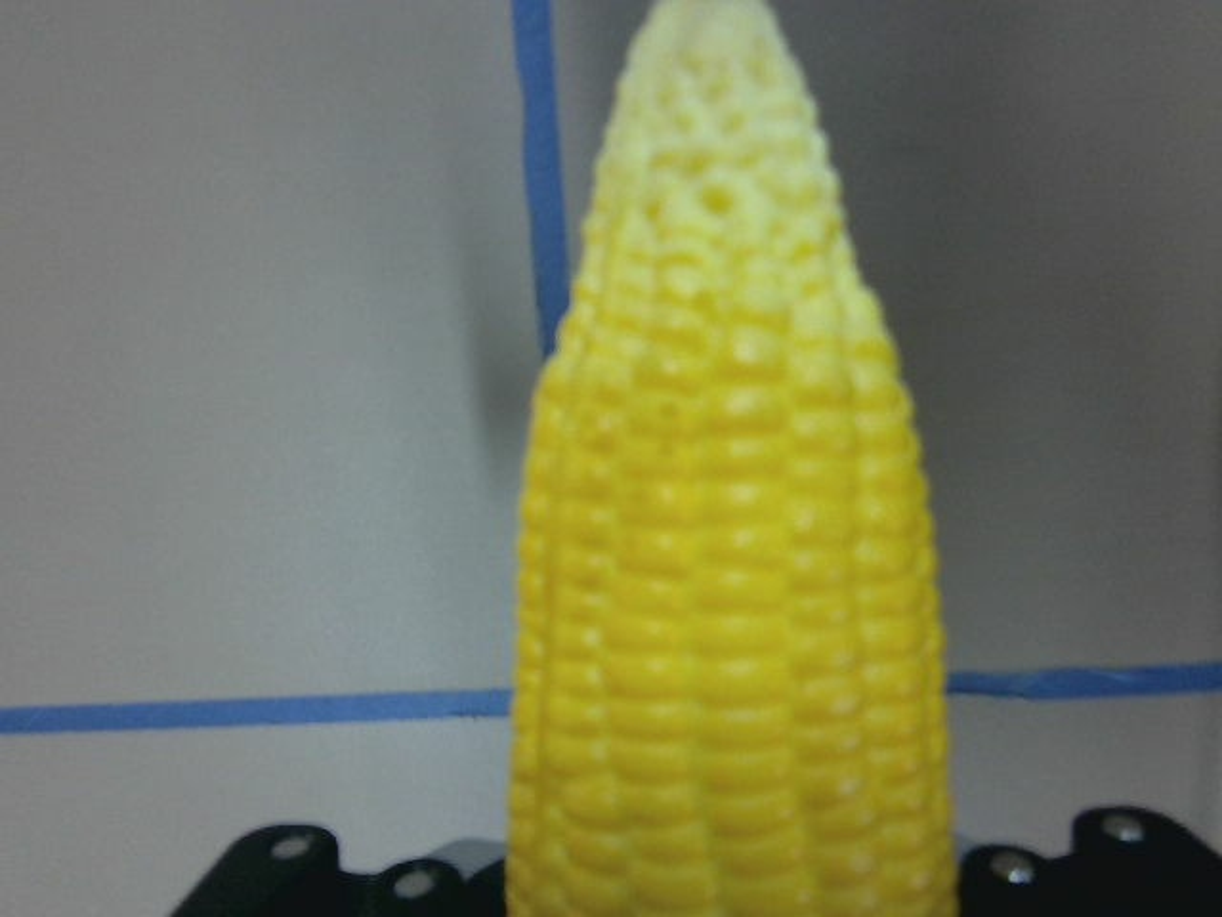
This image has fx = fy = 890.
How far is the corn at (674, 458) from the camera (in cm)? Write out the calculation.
Actual size ≈ 4.6 cm
Edge pixels: (527, 458), (919, 458)
Size in pixels = 919 - 527 = 392 px
Depth = focal length × actual size / size in pixels = 890 × 4.6 / 392 = 10.4 cm
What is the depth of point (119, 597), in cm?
28.1
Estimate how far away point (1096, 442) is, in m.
0.26
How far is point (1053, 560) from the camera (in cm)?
26.4
